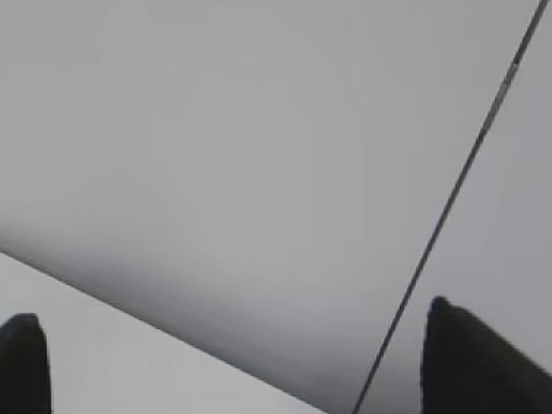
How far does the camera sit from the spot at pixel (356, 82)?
17.1 inches

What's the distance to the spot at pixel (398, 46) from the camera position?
16.3 inches

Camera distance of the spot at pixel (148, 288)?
23.3 inches

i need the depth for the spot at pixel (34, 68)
20.3 inches

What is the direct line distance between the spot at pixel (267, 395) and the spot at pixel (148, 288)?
5.3 inches

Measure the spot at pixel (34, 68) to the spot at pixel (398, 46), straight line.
10.5 inches

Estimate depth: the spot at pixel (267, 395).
21.2 inches

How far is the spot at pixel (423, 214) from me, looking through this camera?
18.3 inches

